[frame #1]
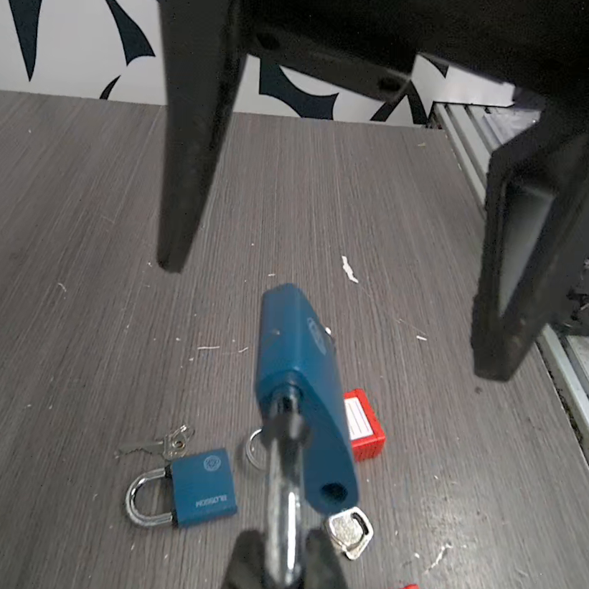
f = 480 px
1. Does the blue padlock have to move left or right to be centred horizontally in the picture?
Right.
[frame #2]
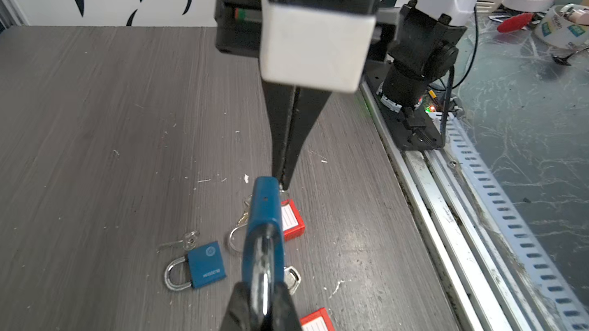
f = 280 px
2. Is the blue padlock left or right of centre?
Left.
